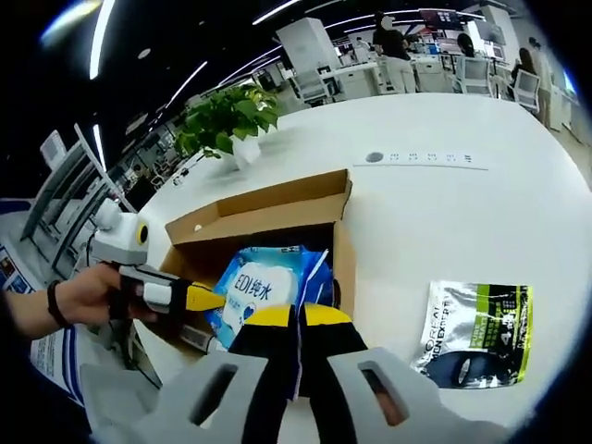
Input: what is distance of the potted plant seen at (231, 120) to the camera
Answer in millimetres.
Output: It's about 520 millimetres away.
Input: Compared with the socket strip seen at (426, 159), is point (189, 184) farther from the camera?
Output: yes
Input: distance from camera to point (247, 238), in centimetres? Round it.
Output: Approximately 24 centimetres.
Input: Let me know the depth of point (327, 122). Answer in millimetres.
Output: 658 millimetres, roughly.
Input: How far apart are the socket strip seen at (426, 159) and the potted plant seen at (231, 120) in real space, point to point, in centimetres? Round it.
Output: roughly 53 centimetres
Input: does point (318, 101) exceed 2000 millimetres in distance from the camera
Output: yes
